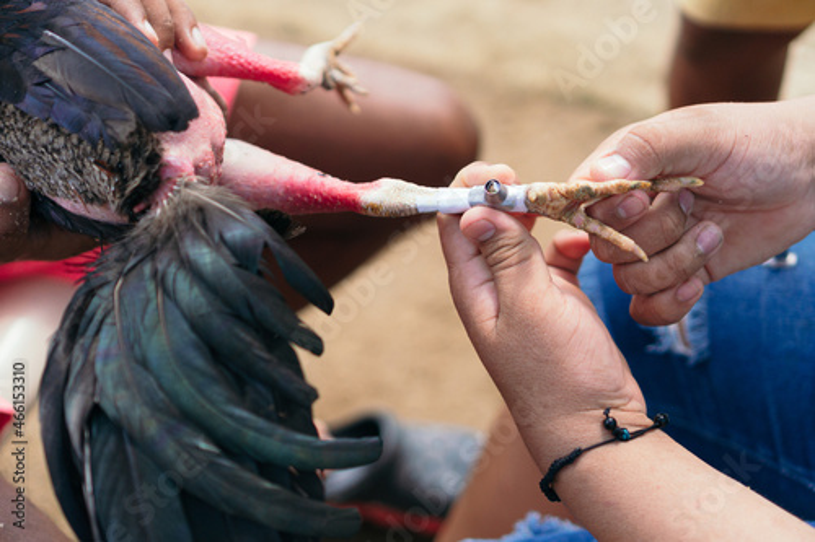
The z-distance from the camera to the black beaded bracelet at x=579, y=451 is 498 mm.
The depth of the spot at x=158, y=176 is 525 mm.
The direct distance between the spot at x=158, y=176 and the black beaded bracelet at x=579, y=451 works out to 225 mm.
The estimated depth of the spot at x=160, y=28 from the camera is 564 mm.
